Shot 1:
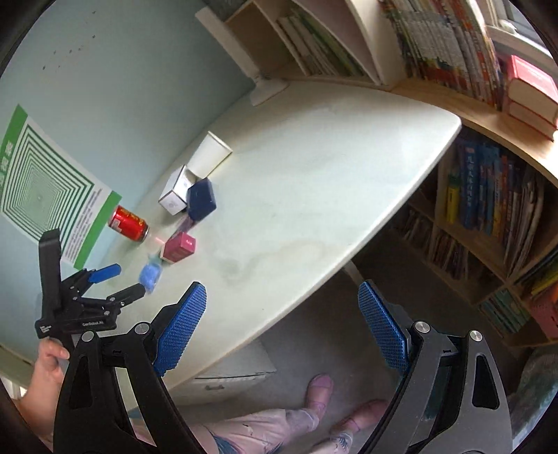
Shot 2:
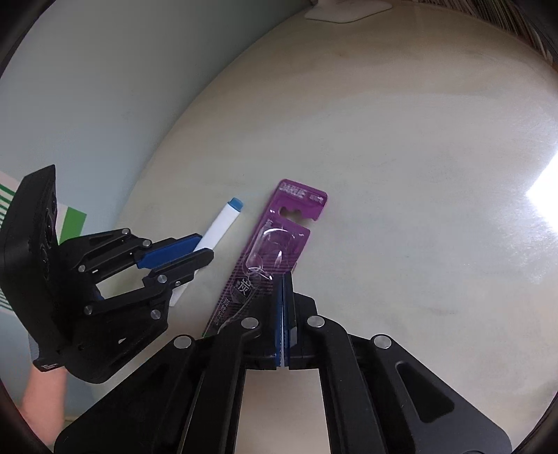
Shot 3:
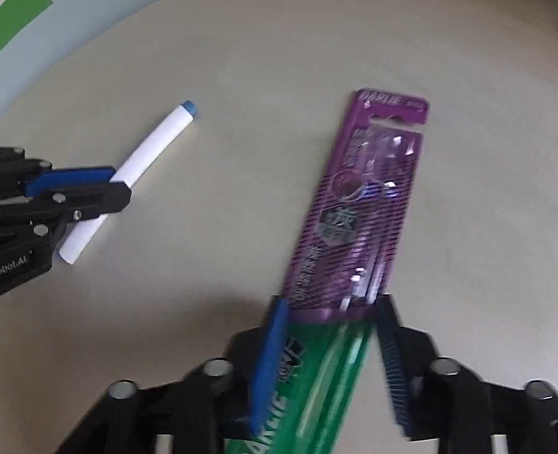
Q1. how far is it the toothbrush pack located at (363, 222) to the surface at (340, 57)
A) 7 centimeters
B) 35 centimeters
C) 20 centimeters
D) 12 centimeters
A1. D

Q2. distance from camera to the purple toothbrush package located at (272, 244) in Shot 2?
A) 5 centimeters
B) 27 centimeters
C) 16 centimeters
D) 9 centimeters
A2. C

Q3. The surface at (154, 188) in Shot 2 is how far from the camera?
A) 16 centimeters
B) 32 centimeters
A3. B

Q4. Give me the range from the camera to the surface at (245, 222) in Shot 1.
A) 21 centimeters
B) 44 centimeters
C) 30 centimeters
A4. C

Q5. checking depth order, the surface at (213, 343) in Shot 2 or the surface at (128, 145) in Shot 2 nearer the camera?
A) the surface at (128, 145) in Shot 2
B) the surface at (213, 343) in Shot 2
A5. B

